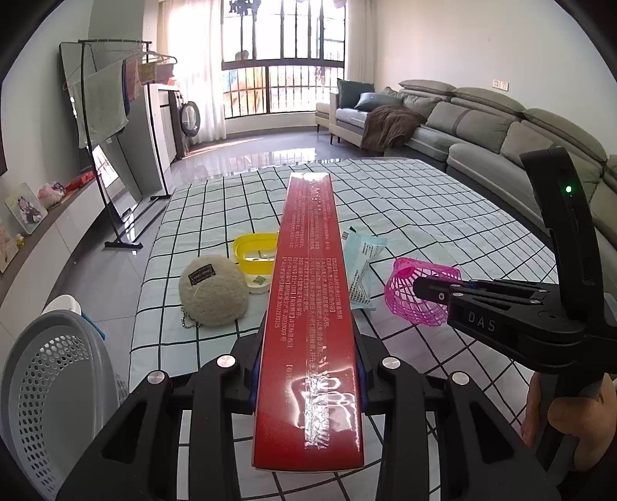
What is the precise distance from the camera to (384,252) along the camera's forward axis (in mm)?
286

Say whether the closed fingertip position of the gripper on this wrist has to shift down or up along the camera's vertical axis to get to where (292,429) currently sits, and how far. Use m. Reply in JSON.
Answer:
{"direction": "down", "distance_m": 0.019}

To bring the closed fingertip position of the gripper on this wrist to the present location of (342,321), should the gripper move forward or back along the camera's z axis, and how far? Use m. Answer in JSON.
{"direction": "back", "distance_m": 0.038}

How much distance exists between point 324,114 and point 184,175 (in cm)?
187.3

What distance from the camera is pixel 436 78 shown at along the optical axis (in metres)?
1.69

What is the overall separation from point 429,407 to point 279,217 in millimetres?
319

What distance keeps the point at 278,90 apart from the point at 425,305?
3702 mm

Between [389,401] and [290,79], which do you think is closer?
[389,401]

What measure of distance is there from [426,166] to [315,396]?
0.69m

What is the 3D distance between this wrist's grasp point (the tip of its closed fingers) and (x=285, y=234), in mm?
50

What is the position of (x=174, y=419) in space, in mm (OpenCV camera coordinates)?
(-45, 54, 56)

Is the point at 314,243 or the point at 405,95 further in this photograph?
the point at 405,95

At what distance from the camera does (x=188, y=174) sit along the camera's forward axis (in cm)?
186.8

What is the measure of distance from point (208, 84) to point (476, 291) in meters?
3.37

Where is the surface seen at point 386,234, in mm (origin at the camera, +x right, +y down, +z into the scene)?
(108, -33, 314)

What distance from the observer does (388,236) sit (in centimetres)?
31.1

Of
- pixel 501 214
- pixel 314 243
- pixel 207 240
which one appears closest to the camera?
pixel 314 243

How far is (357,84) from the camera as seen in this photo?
188.5 centimetres

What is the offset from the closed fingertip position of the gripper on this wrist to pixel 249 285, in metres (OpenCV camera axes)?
(-0.059, -0.006, 0.102)

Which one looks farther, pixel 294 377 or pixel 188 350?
pixel 188 350

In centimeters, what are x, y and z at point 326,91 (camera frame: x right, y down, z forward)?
(27.6, -259.9, 303.1)

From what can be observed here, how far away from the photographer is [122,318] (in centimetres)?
68.2

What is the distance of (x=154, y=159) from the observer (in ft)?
4.56

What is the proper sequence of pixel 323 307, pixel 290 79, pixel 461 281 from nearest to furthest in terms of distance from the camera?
pixel 323 307 < pixel 461 281 < pixel 290 79

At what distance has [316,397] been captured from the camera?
6.9cm

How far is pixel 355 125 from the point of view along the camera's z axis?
1768 millimetres

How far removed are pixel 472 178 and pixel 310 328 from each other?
3.866 feet
